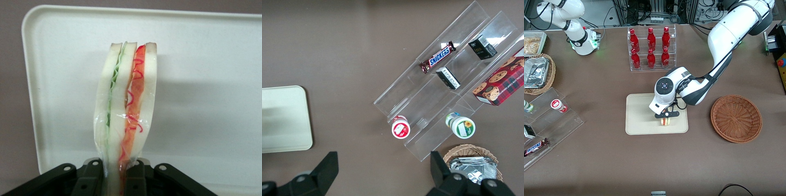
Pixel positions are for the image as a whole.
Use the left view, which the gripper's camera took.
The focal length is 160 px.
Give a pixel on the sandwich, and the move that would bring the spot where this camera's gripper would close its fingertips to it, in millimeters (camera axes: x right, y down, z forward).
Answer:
(124,110), offset (7, -45, -52)

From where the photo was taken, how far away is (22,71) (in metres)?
0.22

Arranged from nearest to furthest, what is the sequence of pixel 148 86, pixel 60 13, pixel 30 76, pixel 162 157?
pixel 148 86 → pixel 60 13 → pixel 30 76 → pixel 162 157

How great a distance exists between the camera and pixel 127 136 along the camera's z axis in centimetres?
10.9

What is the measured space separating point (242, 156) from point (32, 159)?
1.091ft

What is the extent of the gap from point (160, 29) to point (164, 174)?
169 millimetres

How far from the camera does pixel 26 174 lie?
26.3cm

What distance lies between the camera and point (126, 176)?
9.7cm

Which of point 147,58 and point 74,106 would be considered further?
point 74,106

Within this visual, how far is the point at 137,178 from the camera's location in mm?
94

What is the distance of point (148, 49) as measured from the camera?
0.13m

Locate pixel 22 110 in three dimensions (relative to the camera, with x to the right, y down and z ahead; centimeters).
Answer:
(-16.3, 1.6, 23.5)

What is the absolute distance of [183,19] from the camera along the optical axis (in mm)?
196

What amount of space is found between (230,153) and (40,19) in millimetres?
326

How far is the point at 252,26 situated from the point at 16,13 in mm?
297

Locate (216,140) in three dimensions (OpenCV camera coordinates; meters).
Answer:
(0.127, 0.061, 0.238)

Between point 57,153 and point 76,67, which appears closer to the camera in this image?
point 76,67

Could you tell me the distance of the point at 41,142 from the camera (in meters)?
0.24
